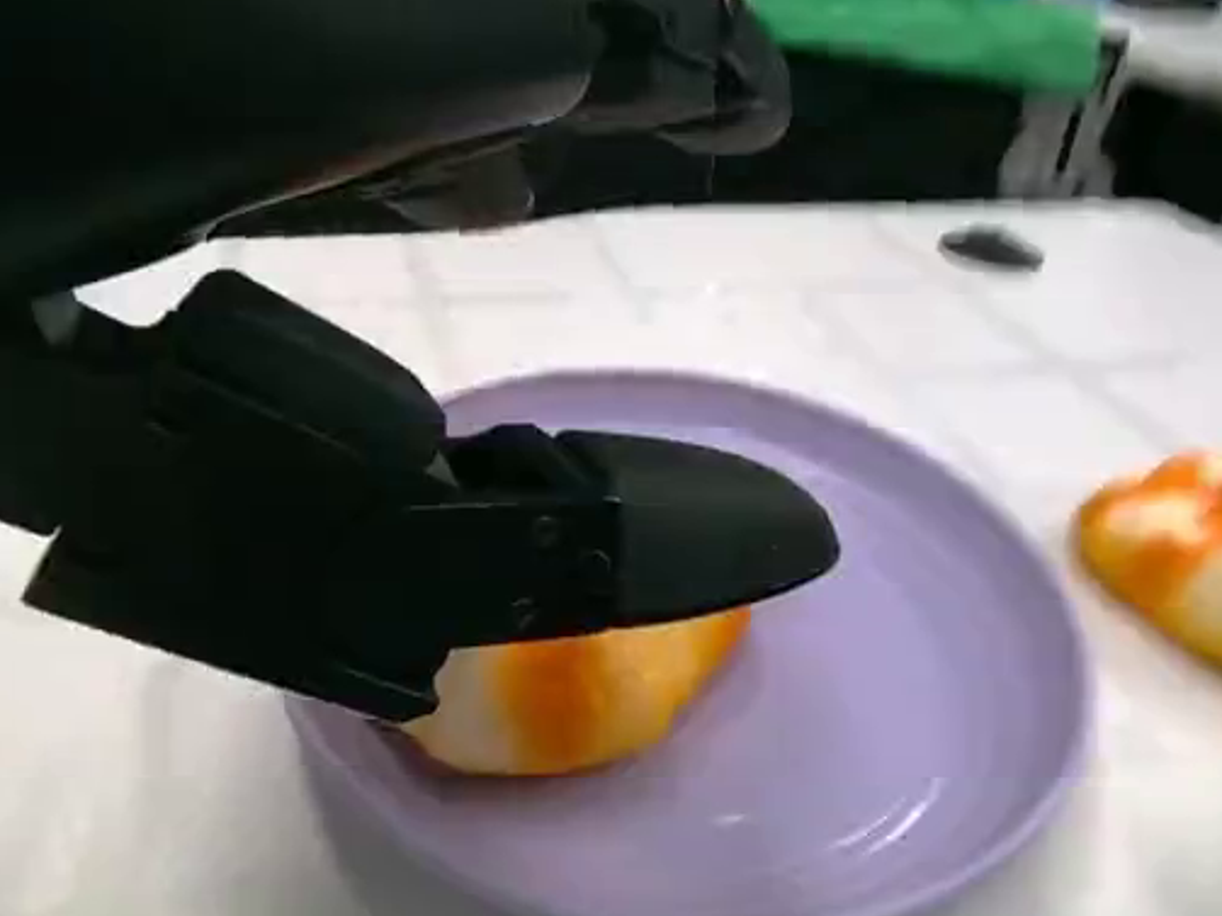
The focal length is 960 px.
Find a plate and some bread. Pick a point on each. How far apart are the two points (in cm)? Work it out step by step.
Plate: at (912, 742), depth: about 23.3 cm
Bread: at (584, 696), depth: about 19.9 cm
Difference in the image plane: about 8.3 cm
Depth difference = 23.3 - 19.9 = 3.4 cm
Distance = sqrt(difference in the image plane^2 + depth difference^2) = sqrt(8.3^2 + 3.4^2) = 9.0 cm
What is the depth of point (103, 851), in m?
0.192
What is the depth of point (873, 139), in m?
0.859
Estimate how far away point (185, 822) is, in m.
0.200
